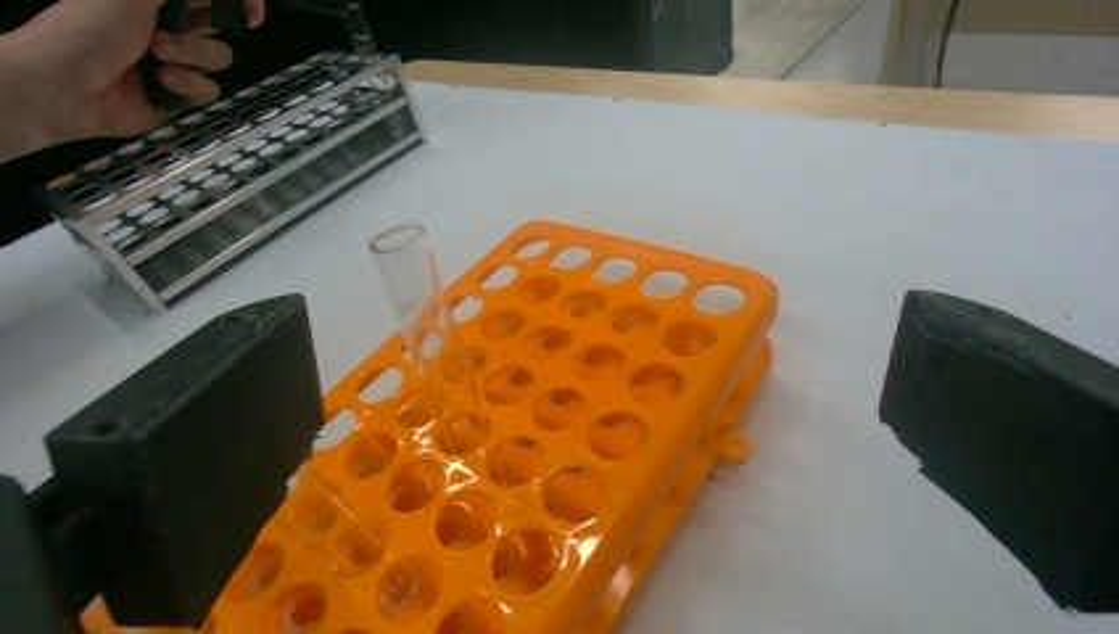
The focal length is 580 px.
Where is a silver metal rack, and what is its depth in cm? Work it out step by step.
Pixel: (175, 202)
Endpoints: (94, 252), (410, 94)
Span in the image = sqrt((410 - 94)**2 + (252 - 94)**2) = 353 px
Actual span ~ 24.2 cm
Depth = focal length * actual span / span in the image = 580 * 24.2 / 353 = 39.8 cm
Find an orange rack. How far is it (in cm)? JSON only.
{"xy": [494, 534], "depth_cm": 15.6}
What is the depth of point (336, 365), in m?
0.298
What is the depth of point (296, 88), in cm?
42.9
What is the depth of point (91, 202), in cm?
34.3
